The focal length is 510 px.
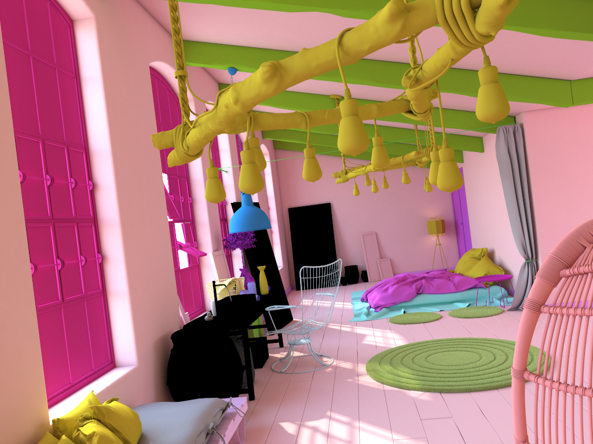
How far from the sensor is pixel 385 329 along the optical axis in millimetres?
7589

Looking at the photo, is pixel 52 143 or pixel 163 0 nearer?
pixel 52 143

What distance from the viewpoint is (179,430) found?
324 centimetres

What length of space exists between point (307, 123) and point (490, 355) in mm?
3975

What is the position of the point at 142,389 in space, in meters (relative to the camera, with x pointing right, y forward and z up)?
(-1.27, 4.23, -1.34)

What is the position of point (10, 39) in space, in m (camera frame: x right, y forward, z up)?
(-1.90, 3.41, 1.25)

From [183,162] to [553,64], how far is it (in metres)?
4.42

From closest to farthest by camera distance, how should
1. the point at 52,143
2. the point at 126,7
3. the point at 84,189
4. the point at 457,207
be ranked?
the point at 52,143, the point at 84,189, the point at 126,7, the point at 457,207

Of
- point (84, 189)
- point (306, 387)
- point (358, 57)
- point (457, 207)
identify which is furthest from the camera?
point (457, 207)

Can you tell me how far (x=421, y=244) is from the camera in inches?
533

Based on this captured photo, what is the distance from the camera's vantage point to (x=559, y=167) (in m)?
7.40

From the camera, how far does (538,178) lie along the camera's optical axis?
7.43 meters

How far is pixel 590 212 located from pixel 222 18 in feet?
18.8

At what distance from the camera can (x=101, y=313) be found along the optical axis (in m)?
4.14

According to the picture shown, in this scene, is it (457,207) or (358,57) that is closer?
(358,57)

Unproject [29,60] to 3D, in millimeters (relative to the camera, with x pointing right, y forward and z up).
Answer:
(-1867, 3596, 1175)

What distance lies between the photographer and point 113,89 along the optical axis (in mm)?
4364

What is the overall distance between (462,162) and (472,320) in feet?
16.8

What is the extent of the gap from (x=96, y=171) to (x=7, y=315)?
1755 mm

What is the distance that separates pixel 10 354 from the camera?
2.72 metres

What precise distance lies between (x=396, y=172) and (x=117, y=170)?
10246 mm

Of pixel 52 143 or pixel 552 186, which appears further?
pixel 552 186

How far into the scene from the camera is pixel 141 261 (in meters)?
4.51
